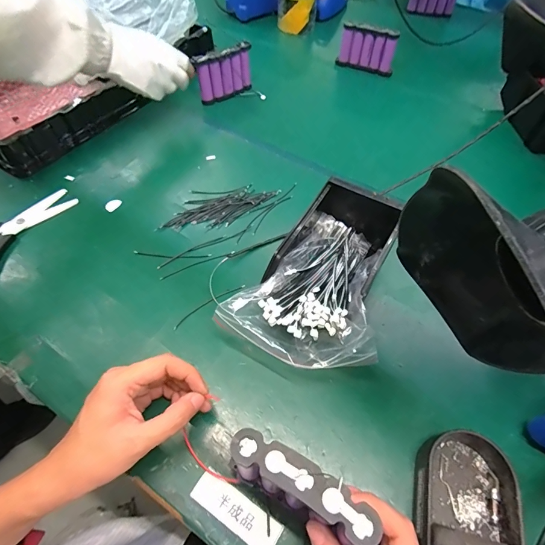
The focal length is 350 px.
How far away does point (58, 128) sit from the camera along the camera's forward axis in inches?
22.13

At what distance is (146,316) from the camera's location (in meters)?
0.409

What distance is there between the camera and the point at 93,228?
1.625 ft

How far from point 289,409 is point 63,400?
23.1cm

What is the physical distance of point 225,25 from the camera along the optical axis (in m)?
0.875

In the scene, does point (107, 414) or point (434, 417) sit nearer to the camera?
point (107, 414)

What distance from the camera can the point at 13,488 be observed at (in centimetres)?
27.3

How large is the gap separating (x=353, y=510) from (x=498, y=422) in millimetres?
214

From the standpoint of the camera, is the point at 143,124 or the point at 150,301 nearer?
the point at 150,301

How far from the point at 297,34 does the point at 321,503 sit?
0.962 m

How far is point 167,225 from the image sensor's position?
494mm

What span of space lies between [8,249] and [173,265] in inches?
8.60

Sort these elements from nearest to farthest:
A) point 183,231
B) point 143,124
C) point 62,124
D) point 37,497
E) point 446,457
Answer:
point 37,497
point 446,457
point 183,231
point 62,124
point 143,124

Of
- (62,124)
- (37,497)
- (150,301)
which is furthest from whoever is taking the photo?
(62,124)

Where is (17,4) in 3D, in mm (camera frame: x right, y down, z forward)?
(-278, -291, 385)

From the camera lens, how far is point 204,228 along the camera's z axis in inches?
19.41

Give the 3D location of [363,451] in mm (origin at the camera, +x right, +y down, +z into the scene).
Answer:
(85, 168, 331)

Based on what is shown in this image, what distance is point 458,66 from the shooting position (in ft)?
2.528

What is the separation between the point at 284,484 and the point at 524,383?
298mm

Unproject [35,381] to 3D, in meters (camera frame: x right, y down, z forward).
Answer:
(-0.241, 0.111, 0.361)

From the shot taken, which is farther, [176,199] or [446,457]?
[176,199]

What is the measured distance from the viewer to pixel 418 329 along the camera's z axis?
1.346ft

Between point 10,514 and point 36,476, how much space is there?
2.7cm
